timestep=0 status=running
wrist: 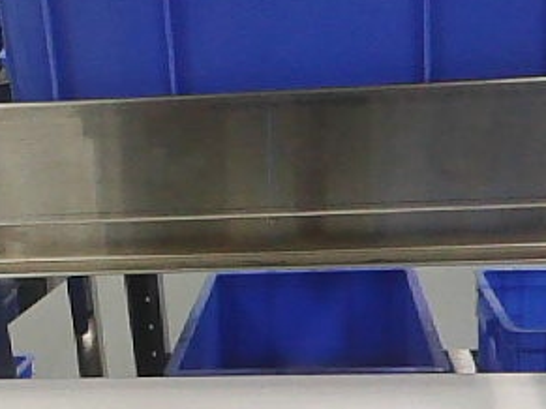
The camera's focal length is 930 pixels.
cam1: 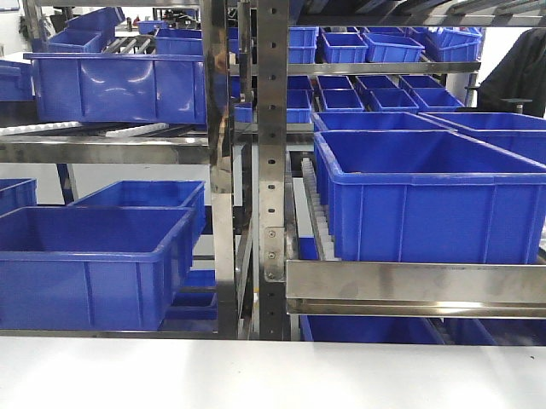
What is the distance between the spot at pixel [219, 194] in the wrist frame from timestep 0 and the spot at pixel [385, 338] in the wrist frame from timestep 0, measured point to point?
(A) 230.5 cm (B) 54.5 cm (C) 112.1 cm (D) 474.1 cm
C
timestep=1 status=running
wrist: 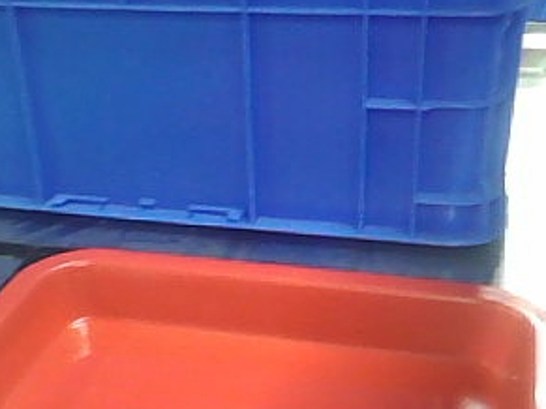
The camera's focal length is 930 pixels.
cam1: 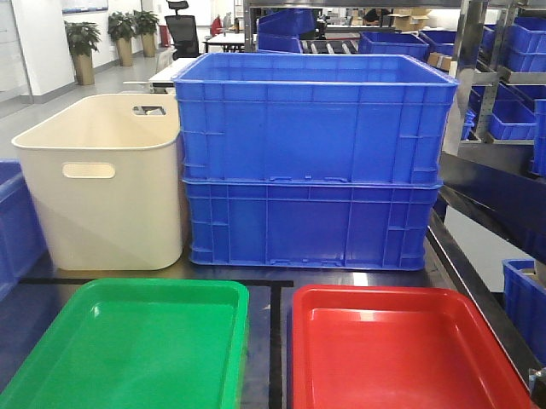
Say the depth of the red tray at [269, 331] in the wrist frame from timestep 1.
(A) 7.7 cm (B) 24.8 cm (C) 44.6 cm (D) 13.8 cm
C
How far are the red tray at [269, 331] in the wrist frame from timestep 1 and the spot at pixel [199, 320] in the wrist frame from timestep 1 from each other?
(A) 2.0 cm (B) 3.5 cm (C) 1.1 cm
B
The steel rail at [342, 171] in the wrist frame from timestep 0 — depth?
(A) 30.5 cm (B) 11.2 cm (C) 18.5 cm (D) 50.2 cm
D
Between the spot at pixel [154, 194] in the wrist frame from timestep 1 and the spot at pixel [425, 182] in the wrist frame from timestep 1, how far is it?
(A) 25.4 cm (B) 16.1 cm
B
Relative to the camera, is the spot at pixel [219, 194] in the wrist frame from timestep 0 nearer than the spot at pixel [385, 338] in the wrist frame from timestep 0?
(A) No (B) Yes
B
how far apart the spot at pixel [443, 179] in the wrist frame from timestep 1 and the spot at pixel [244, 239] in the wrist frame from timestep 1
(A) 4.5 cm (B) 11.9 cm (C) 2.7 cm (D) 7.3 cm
B
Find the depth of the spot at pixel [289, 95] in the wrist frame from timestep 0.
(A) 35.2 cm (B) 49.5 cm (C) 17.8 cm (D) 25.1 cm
B
